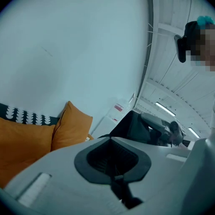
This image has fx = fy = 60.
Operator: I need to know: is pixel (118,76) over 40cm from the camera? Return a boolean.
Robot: true
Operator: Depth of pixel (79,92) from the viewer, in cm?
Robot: about 55.6cm
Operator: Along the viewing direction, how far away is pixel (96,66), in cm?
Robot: about 52.4cm
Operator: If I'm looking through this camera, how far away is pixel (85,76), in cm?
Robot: about 50.5cm
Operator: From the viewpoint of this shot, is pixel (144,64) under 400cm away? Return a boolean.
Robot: true
